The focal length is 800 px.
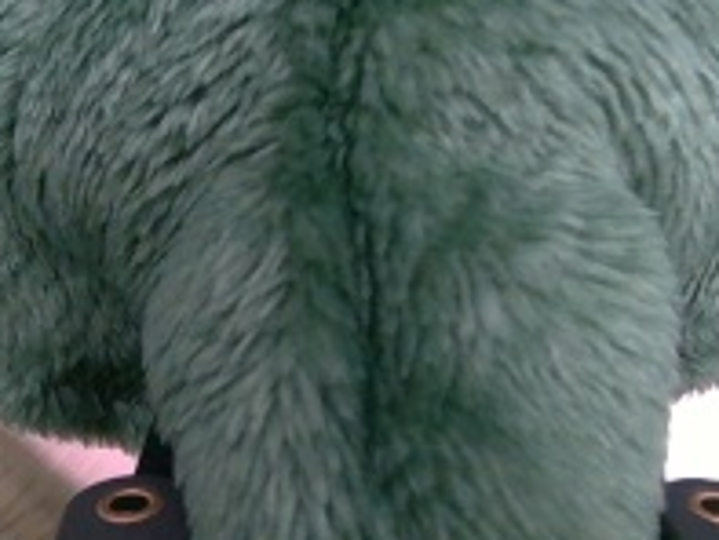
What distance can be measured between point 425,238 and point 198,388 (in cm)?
2.4

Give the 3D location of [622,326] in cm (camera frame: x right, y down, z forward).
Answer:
(2.1, 0.5, 6.6)

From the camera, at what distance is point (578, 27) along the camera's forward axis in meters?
0.07

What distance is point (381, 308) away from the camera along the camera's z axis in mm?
67

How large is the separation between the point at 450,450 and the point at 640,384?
0.02m

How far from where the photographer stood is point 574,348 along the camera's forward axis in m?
0.07

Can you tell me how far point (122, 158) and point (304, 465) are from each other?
0.03 meters

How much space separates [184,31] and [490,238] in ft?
0.11

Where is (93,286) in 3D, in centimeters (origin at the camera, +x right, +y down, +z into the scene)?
(-2.8, 0.2, 8.1)

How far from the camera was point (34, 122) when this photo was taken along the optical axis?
2.99 inches

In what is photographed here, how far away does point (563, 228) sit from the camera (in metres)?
0.07

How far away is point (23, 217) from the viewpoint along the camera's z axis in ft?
0.26

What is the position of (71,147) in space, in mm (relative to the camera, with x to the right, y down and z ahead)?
(-28, -12, 76)

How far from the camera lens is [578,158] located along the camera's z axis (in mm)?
69

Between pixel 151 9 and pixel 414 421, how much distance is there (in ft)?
0.15

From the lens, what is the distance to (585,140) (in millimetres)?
69

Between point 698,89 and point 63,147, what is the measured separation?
59 mm

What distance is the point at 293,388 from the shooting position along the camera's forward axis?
0.218 ft
